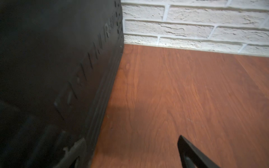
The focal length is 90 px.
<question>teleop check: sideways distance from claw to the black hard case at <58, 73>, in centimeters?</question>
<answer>6 centimeters to the left.</answer>
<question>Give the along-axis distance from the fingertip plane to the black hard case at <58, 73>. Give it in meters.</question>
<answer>0.01 meters or so.</answer>
